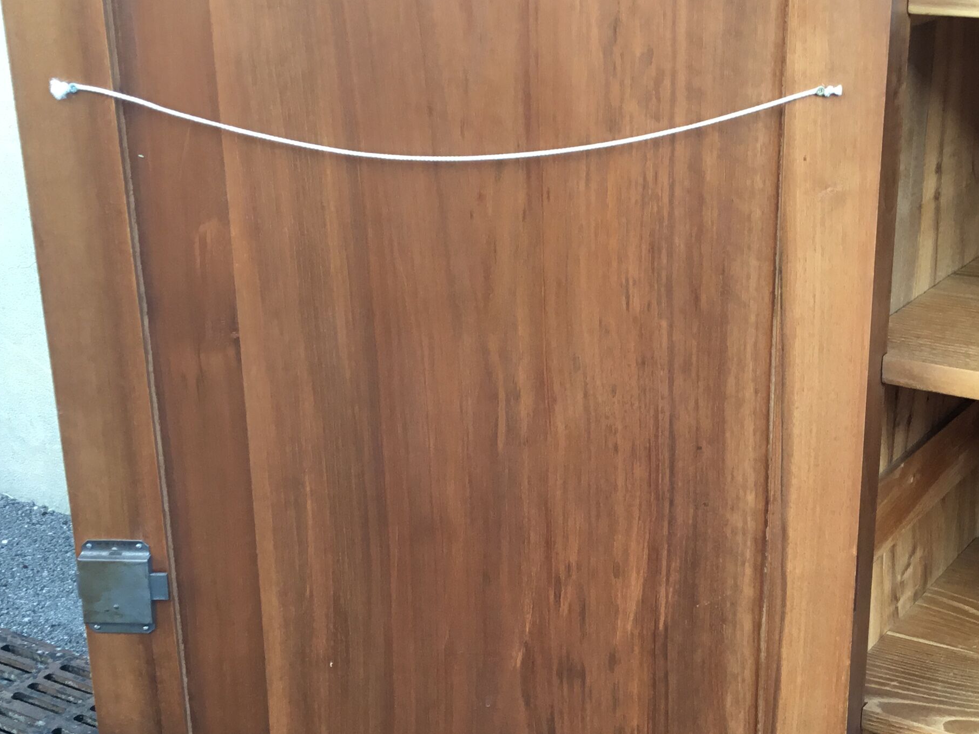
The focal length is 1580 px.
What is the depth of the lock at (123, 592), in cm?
116.8
